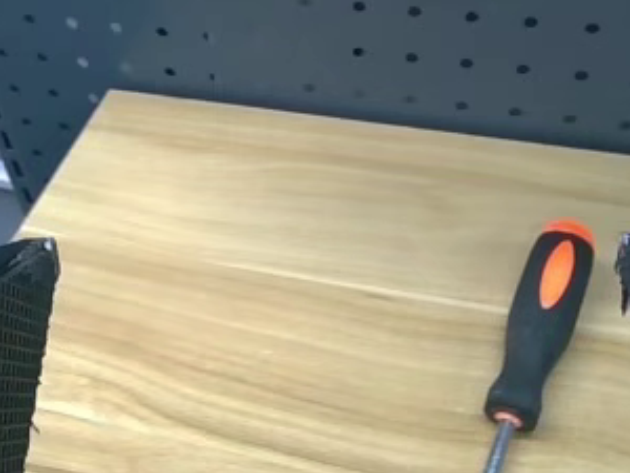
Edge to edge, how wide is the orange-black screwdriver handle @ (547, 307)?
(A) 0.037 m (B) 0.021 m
(B) 0.021 m
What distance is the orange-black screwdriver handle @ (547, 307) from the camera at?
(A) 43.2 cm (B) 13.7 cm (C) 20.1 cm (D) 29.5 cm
(D) 29.5 cm
